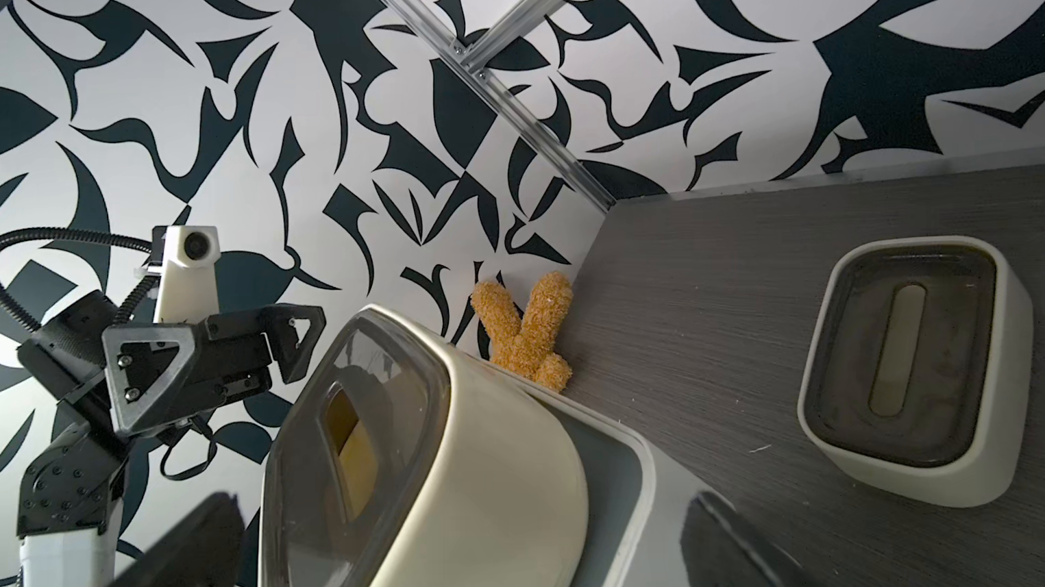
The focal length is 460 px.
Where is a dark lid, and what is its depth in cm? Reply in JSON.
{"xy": [892, 398], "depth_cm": 36.9}
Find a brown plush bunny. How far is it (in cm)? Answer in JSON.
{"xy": [522, 342], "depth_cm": 78.7}
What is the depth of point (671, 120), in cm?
70.9
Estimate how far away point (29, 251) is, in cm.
60.5
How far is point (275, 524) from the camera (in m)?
0.209
